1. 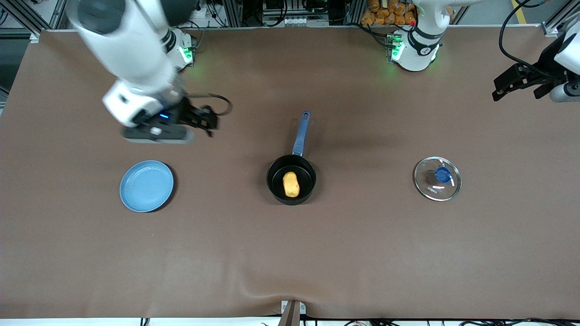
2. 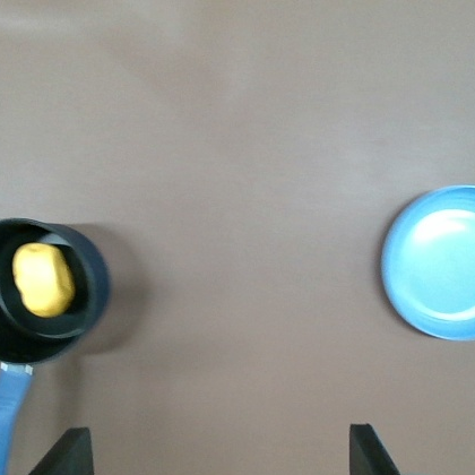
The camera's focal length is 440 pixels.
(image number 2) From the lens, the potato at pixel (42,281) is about 0.53m away.
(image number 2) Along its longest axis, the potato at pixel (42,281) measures 0.09m.
